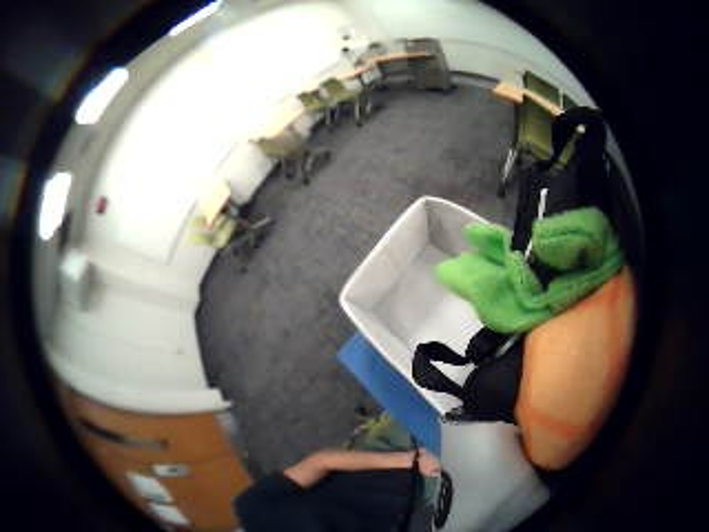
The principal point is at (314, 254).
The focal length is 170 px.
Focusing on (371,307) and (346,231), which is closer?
(371,307)

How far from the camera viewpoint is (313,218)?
1.634 m

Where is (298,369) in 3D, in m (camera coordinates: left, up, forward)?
(0.131, -0.884, 1.165)

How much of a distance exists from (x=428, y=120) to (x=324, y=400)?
2.861m

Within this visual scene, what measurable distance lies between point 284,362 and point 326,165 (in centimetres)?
205.0

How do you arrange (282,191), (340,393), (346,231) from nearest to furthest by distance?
(340,393) < (346,231) < (282,191)

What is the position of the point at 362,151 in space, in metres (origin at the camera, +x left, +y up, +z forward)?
(-0.515, 1.124, 1.667)

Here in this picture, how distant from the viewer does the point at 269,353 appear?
4.400 feet

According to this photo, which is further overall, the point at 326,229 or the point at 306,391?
the point at 326,229

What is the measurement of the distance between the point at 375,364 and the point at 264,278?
1.480 meters

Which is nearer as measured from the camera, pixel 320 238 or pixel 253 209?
pixel 320 238

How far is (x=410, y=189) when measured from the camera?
3.995 feet

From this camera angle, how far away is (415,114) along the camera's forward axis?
1.529 metres

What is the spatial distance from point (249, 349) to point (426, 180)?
2.183 meters

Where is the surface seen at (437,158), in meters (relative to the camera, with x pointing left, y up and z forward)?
(-1.083, 0.852, 1.186)

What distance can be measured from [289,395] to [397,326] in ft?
4.147

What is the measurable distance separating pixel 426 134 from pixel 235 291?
8.897 feet

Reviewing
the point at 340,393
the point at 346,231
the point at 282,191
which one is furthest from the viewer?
the point at 282,191

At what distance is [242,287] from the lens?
5.959 ft

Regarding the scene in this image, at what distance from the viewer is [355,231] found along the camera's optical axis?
134.4 cm

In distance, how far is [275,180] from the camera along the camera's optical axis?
7.505 ft

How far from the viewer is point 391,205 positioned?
1.264 metres

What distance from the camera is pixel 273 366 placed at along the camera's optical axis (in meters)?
1.270
